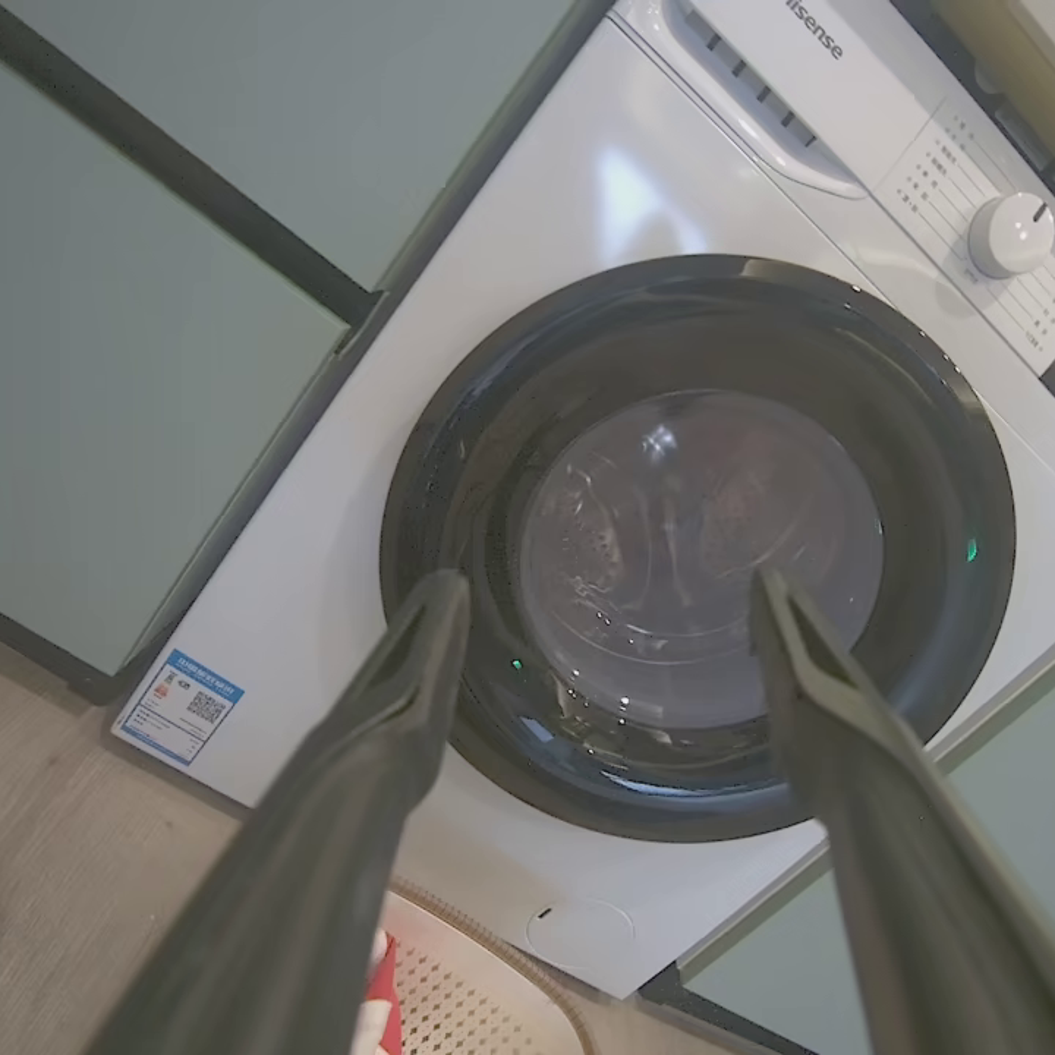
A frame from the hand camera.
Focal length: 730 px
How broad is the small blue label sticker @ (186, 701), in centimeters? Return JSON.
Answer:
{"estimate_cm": 6.8}
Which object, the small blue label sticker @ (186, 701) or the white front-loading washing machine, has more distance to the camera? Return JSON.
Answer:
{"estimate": "small blue label sticker"}
